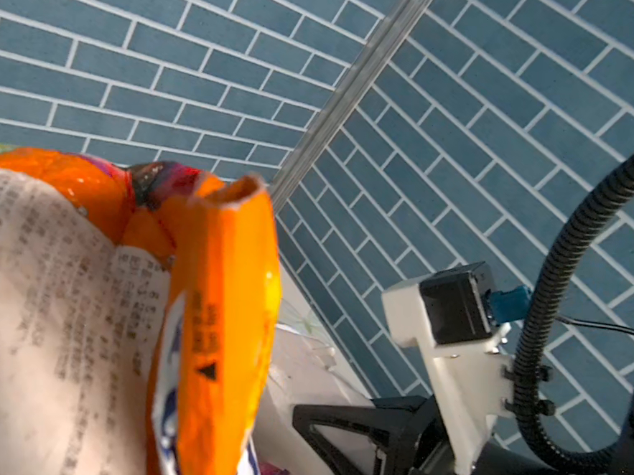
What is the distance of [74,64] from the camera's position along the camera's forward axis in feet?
1.788

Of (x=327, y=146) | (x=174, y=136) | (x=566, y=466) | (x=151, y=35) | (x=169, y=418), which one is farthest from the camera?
(x=327, y=146)

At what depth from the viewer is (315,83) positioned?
857 mm

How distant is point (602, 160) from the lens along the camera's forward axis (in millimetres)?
713

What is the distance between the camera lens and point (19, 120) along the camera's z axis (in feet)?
1.782

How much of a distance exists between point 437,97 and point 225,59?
13.40 inches

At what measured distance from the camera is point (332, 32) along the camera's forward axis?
2.624 feet

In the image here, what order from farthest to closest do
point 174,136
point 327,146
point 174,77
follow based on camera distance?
point 327,146 → point 174,136 → point 174,77

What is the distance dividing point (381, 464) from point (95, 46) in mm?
526

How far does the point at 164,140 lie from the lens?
721mm

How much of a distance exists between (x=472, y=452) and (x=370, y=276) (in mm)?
633

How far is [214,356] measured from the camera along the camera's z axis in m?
0.069

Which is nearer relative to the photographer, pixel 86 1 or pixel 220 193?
pixel 220 193

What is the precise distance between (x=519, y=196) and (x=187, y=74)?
488 millimetres

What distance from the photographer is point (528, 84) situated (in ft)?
2.497

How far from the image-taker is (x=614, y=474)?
9.33 inches

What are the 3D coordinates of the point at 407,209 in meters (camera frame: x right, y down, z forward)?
(0.133, -0.040, 0.857)

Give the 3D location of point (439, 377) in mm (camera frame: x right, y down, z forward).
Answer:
(55, 65, 257)

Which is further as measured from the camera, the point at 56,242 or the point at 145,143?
the point at 145,143

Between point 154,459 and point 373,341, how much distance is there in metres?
0.835

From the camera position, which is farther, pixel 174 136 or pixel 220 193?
pixel 174 136

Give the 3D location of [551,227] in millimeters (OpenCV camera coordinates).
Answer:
(290, -9, 742)

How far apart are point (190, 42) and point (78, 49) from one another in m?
0.154
